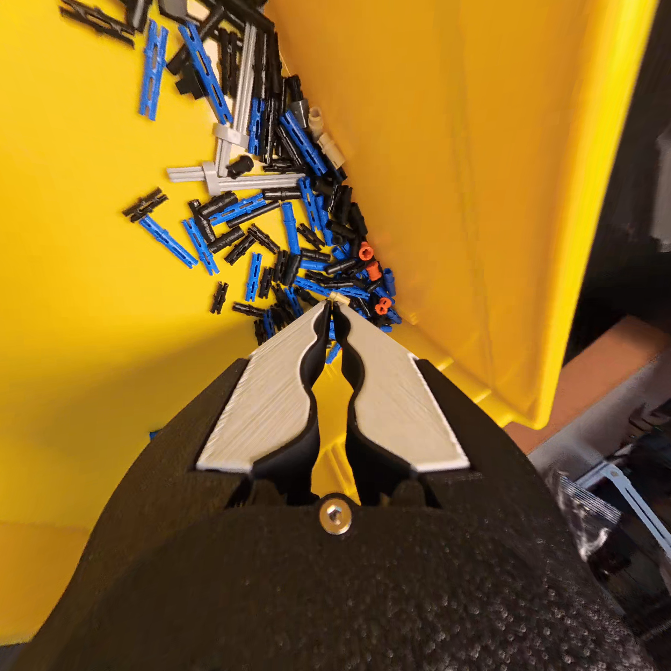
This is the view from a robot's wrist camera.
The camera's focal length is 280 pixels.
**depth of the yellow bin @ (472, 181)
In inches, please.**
3 in

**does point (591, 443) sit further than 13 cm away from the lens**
Yes

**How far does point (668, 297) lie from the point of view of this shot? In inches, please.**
6 in

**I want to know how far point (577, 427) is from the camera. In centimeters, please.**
23 cm

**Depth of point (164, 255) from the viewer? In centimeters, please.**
12 cm

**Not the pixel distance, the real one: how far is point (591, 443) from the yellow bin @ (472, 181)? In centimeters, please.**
40 cm

